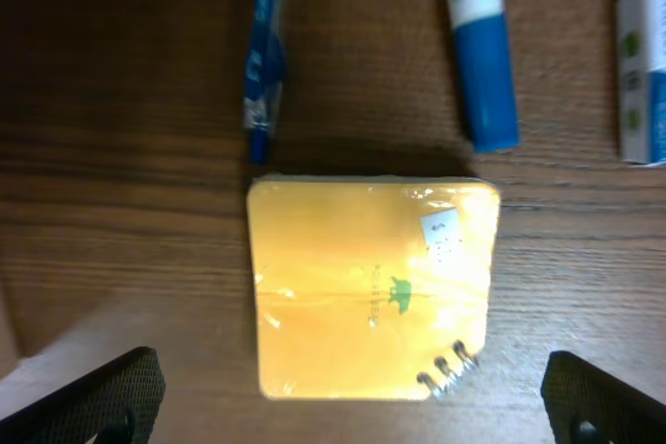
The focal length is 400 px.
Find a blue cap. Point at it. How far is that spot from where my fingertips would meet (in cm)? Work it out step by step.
Where the fingertips would meet: pixel (353, 367), depth ≈ 9.5 cm
Blue cap: pixel (482, 35), depth ≈ 11.6 cm
Forward = object depth − fingertip depth = 11.6 − 9.5 = 2.1 cm
Right of the fingertips ≈ 3.8 cm
Down from the fingertips ≈ -8.9 cm
Straight-line distance = √(forward² + right² + down²) = √(2.1² + 3.8² + (-8.9)²) = 9.9 cm
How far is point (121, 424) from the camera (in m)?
0.080
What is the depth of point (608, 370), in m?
0.158
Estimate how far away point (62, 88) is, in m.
0.134
